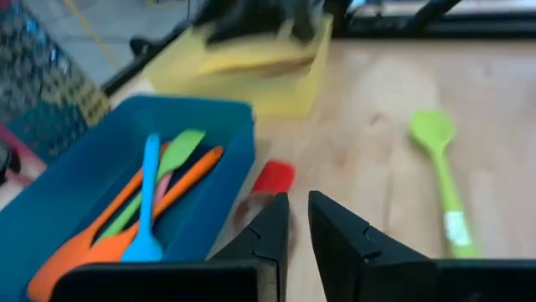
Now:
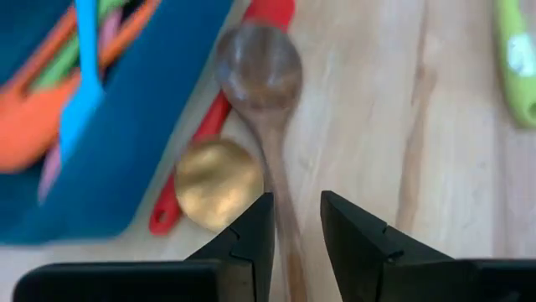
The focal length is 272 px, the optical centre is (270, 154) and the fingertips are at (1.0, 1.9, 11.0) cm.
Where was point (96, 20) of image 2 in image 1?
[155, 181]
